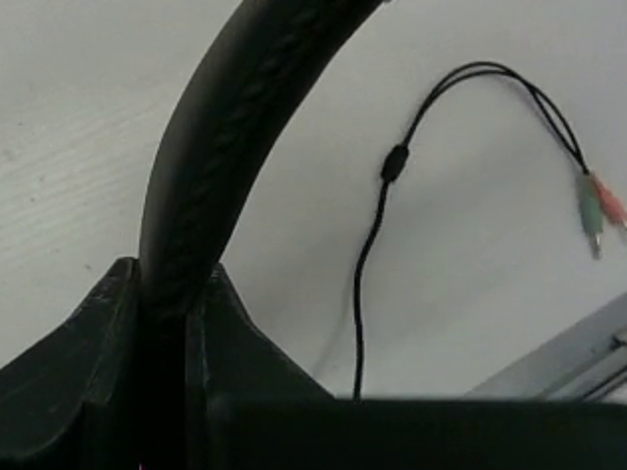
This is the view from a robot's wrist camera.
pixel (618, 375) camera distance (cm): 45
pixel (484, 86) observed depth (cm): 45
camera-to-pixel (70, 222) distance (cm): 36
pixel (409, 301) depth estimate (cm): 41
pixel (373, 204) depth (from camera) (cm): 42
